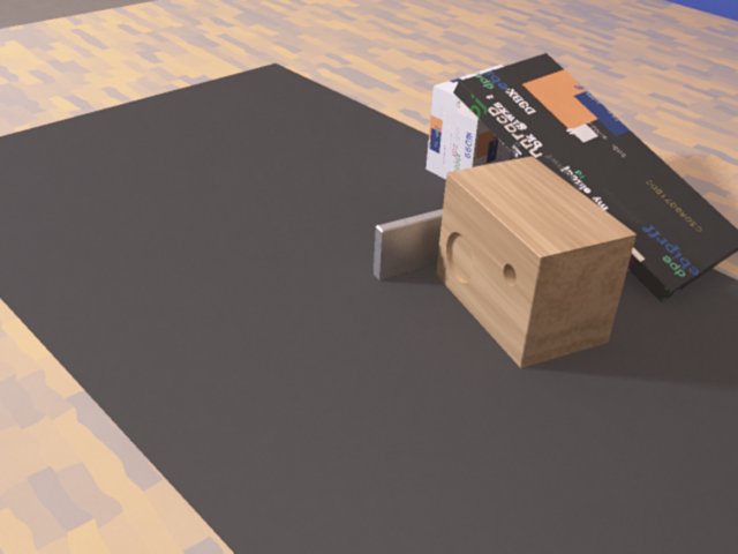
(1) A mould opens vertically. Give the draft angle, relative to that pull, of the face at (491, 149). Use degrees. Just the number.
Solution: 0
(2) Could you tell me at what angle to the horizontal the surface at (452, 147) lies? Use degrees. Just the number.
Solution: 90
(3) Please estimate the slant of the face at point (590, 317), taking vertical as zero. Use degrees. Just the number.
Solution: 0
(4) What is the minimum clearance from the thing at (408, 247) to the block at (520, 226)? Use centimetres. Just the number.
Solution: 0.9
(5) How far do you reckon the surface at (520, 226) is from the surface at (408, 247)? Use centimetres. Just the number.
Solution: 9.2
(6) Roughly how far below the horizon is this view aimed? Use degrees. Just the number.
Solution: 35
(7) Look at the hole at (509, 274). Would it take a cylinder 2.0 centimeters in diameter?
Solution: no
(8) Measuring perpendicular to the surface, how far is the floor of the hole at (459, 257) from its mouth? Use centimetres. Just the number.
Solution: 0.3
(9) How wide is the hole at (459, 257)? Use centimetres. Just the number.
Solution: 3.0
